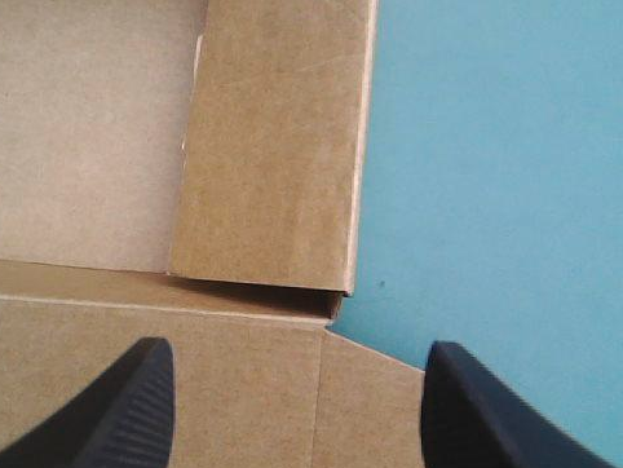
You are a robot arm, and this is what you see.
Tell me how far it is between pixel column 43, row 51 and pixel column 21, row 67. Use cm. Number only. 1.5
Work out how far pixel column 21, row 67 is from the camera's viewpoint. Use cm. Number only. 33.8
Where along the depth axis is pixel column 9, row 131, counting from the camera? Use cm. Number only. 33.4
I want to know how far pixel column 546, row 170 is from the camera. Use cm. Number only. 33.6
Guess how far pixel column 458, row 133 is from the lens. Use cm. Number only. 33.8
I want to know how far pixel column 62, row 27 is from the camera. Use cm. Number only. 34.2
